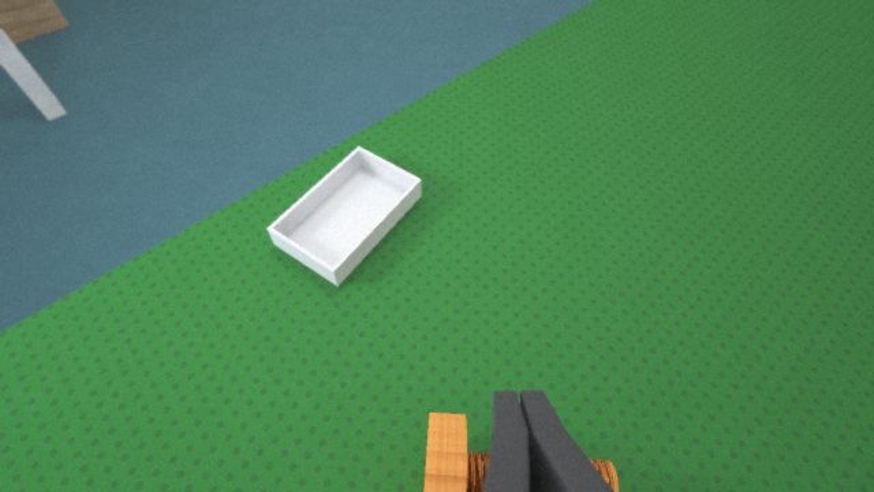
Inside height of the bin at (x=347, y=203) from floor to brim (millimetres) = 14
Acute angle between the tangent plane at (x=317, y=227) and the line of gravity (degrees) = 90
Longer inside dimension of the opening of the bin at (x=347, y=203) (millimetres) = 81
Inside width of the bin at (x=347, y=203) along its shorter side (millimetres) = 48
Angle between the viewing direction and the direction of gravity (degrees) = 34
